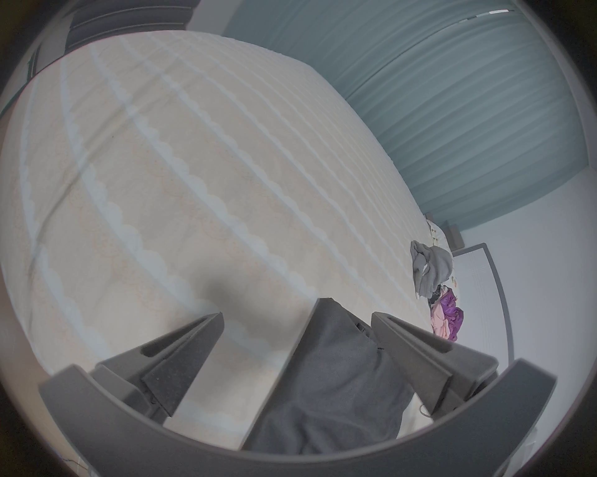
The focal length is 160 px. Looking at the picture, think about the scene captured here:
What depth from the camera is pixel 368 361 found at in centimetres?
18.5

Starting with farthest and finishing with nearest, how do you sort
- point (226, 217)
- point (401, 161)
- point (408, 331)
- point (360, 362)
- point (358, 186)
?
point (401, 161) → point (358, 186) → point (360, 362) → point (226, 217) → point (408, 331)

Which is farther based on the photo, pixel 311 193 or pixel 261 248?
pixel 311 193

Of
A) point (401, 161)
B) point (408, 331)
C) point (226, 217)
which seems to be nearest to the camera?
point (408, 331)

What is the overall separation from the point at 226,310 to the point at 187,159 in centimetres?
15.4

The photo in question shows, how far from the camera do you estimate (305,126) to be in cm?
31.1

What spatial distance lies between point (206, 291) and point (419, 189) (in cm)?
176.4

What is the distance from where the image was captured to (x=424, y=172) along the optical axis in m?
1.16

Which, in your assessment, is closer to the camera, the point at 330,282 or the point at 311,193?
the point at 330,282

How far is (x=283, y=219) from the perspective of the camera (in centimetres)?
19.2

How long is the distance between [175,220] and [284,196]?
0.13 metres

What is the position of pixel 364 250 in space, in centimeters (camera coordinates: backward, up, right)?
(-28.7, -2.1, 12.4)

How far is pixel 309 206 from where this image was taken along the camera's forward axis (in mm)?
227

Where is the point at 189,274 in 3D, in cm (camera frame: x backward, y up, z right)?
(-11.3, -2.9, -8.8)

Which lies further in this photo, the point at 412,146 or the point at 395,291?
the point at 412,146

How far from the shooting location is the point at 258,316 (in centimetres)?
13.7

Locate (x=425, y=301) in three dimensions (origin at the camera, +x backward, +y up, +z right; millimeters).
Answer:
(-484, -236, 479)

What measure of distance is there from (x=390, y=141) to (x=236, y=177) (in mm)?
1506

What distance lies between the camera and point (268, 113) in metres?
0.25

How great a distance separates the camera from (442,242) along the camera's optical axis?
0.94m

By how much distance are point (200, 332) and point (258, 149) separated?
221 mm

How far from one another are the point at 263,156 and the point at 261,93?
0.648 feet

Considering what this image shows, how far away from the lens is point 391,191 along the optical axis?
580mm
